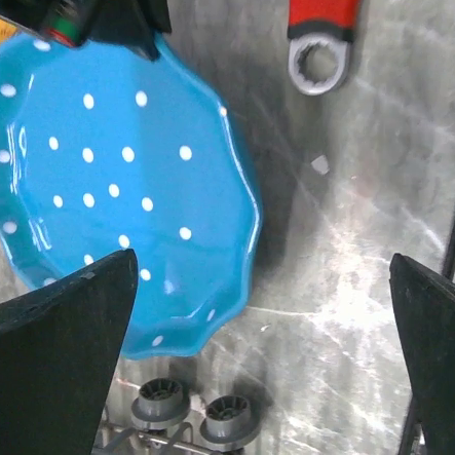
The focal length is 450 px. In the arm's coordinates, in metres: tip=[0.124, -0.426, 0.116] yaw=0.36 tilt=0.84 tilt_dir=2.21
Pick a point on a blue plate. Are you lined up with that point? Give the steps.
Blue plate: at (114, 162)
Going straight down, the gripper lands at: (325, 226)
Offset right in the image ≈ -0.117 m
Offset up in the image ≈ 0.035 m
Image right, in the arm's axes = (cos(yaw), sin(yaw)) = (cos(0.36), sin(0.36)) = (0.936, 0.352)
Image up, in the arm's axes = (-sin(yaw), cos(yaw)) = (-0.352, 0.936)
Move = offset right · image right + offset up · image up = -0.117 · (0.936, 0.352) + 0.035 · (-0.352, 0.936) = (-0.122, -0.008) m
Goal = tip + move = (0.124, -0.426) + (-0.122, -0.008) = (0.002, -0.434) m
Length of the move = √((-0.122)² + (-0.008)²) = 0.122 m
Lined up (within 0.02 m)? 0.122 ≥ 0.02, so no
